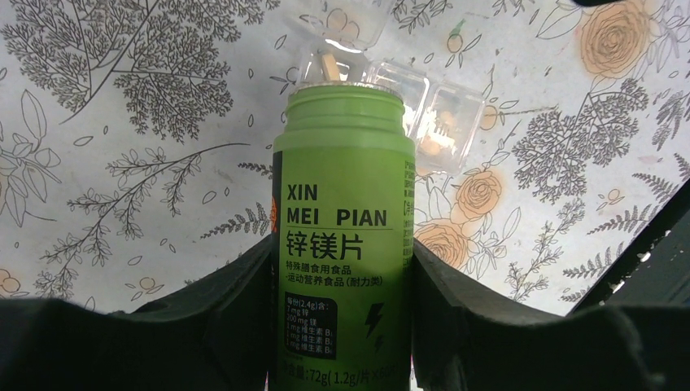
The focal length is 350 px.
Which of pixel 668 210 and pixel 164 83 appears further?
pixel 668 210

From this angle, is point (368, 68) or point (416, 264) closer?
point (416, 264)

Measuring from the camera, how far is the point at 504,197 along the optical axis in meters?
0.202

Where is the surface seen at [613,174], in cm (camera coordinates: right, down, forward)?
(16.1, -1.5, 20.9)

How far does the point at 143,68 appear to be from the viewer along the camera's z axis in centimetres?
15.3

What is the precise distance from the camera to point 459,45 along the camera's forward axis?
0.561 ft

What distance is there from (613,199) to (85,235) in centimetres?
29.9

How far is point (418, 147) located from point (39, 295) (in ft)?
0.685

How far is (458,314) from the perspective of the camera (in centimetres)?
7.4

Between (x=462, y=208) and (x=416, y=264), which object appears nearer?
(x=416, y=264)

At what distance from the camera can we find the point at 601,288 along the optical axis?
0.780 ft

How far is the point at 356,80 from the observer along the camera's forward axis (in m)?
0.168

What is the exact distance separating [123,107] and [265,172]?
0.226 ft

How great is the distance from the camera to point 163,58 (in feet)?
0.501

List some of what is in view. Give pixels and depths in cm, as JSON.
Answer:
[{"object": "end containers", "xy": [443, 122], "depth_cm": 18.2}, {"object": "green bottle", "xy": [344, 203], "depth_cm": 9.9}]

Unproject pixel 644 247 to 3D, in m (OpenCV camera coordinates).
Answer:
(0.200, 0.032, 0.232)

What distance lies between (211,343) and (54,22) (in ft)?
0.508

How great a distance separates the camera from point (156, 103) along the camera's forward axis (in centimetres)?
15.8
